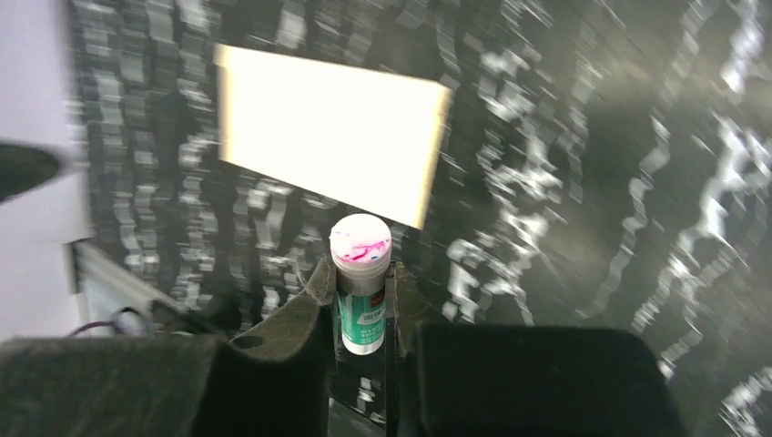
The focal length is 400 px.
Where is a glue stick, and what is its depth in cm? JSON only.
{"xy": [360, 237], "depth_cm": 12.8}
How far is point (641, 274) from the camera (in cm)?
24.7
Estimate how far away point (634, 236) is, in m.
0.244
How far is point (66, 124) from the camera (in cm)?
55.4
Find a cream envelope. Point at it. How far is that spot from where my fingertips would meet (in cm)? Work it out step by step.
Where the fingertips would meet: at (365, 269), depth: about 14.9 cm
Cream envelope: at (330, 127), depth: about 33.3 cm
Ahead = object depth - fingertip depth = 33.3 - 14.9 = 18.4 cm
Right of the fingertips: about -3.9 cm
Down from the fingertips: about -9.8 cm
Straight-line distance = sqrt(ahead^2 + right^2 + down^2) = sqrt(18.4^2 + (-3.9)^2 + (-9.8)^2) = 21.2 cm
